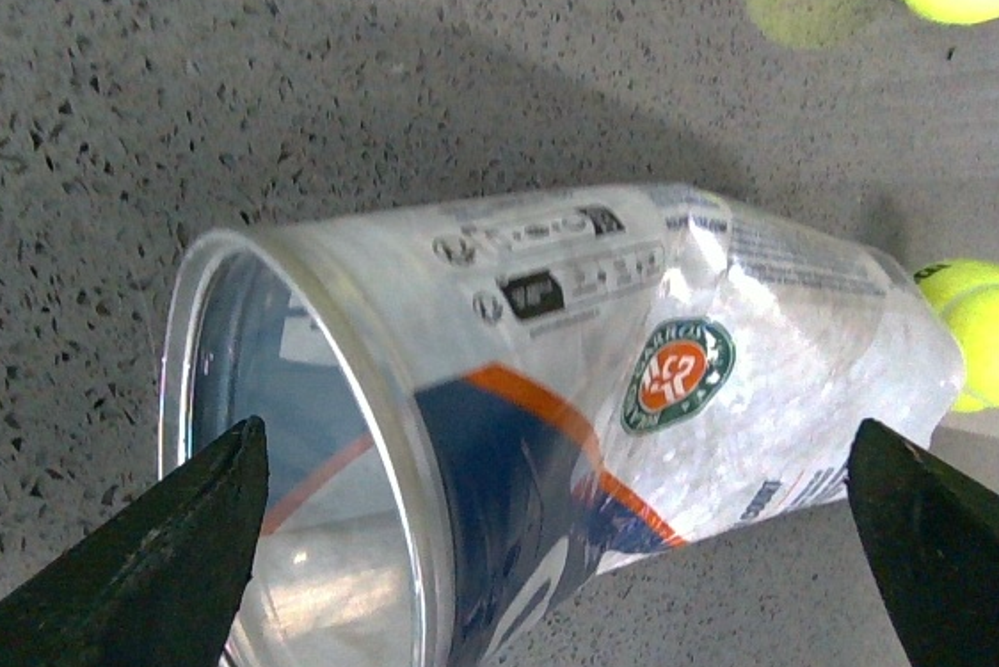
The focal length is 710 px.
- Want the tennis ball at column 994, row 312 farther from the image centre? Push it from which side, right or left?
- Left
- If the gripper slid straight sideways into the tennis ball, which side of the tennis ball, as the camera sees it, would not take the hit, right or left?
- Right
